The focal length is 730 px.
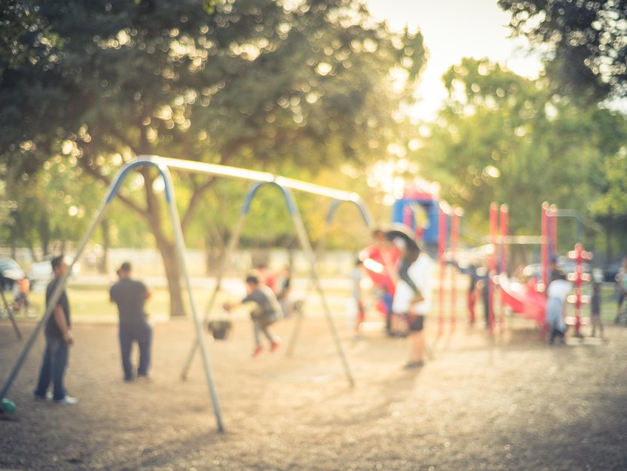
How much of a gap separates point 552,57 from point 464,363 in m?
5.43

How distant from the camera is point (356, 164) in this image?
2115 centimetres

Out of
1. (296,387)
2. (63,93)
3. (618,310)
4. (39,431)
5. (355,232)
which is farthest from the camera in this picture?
(355,232)

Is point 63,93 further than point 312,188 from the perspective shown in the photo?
Yes

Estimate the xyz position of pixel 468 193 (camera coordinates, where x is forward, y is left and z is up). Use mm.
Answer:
(37698, -8062, 2182)

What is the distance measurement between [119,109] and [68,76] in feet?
4.20

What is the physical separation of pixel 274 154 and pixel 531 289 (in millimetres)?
7895

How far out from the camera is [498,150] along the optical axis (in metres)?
36.3

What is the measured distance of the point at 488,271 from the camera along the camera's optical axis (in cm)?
1829

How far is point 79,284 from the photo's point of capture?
23.6m

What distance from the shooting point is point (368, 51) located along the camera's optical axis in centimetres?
1942

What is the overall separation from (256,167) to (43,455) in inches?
616

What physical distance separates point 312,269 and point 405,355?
13.6 ft

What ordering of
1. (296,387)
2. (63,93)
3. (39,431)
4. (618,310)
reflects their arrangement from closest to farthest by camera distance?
1. (39,431)
2. (296,387)
3. (63,93)
4. (618,310)

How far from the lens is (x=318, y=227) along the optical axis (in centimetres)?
4953

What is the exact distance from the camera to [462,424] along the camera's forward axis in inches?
311

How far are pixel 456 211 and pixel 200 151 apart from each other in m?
7.36

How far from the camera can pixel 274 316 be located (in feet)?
39.5

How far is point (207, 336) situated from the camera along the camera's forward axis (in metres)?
16.2

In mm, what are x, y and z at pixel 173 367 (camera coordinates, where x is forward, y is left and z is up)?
(12092, 2331, -2199)

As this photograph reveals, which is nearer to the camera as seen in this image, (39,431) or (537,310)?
(39,431)

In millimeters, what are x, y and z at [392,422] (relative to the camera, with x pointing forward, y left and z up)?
(8037, -880, -2066)

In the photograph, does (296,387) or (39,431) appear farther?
(296,387)
